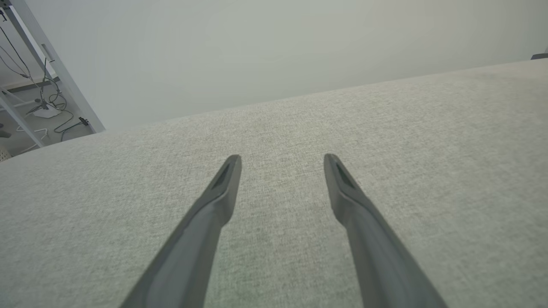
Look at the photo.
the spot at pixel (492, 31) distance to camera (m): 0.463
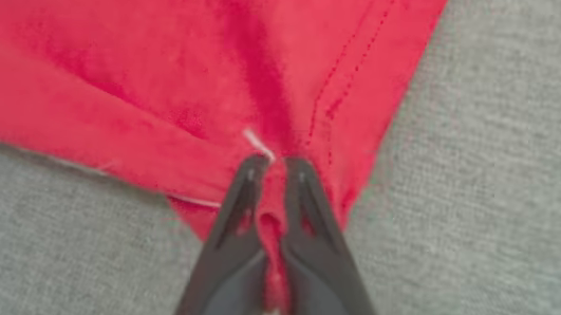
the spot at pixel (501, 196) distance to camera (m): 0.132
